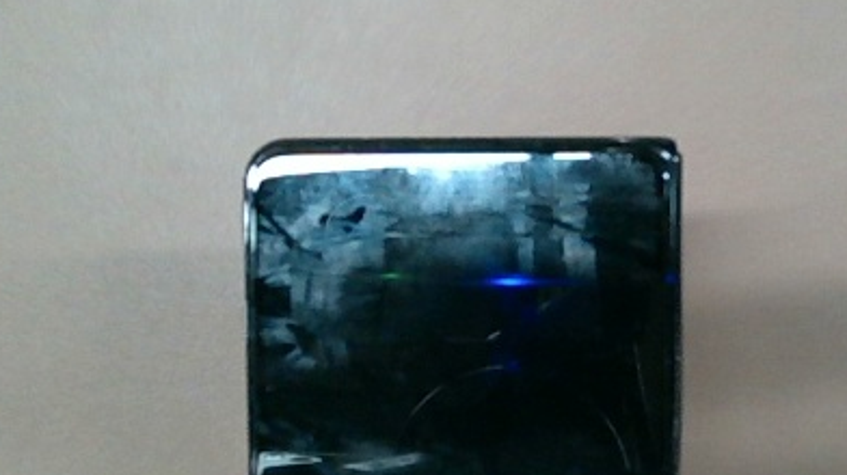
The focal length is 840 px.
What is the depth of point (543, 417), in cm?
14.2
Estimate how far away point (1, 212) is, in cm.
22.6
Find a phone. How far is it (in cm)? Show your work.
Position in the image: (465, 299)
Endpoints: (251, 460), (675, 460)
Span in pixels = 675 - 251 = 424 px
Physical span: about 7.2 cm
Depth = focal length * physical span / span in pixels = 840 * 7.2 / 424 = 14.3 cm
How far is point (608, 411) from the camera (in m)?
0.142
